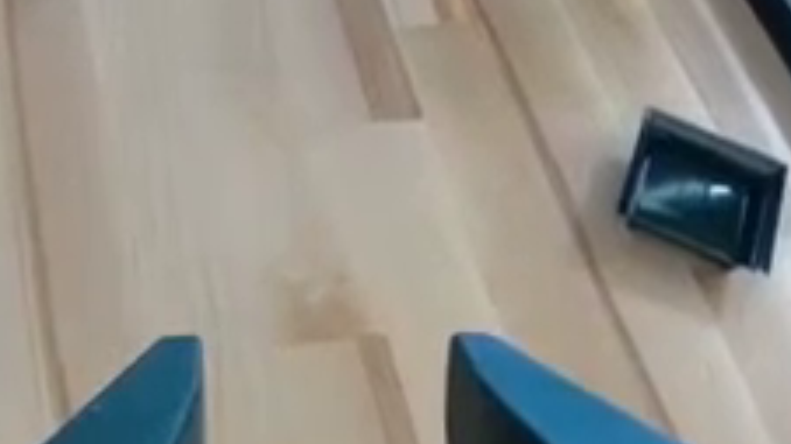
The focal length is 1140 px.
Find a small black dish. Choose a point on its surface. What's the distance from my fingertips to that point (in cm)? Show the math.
Where the fingertips would meet: at (354, 396), depth ~ 10.9 cm
Small black dish: at (705, 187), depth ~ 46.5 cm
Ahead = object depth - fingertip depth = 46.5 - 10.9 = 35.6 cm
Right of the fingertips ~ 17.8 cm
Down from the fingertips ~ -2.5 cm
Straight-line distance = sqrt(ahead**2 + right**2 + down**2) = sqrt(35.6**2 + 17.8**2 + (-2.5)**2) = 39.9 cm
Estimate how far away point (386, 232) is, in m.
0.442
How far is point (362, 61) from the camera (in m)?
0.491
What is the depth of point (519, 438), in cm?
8.5
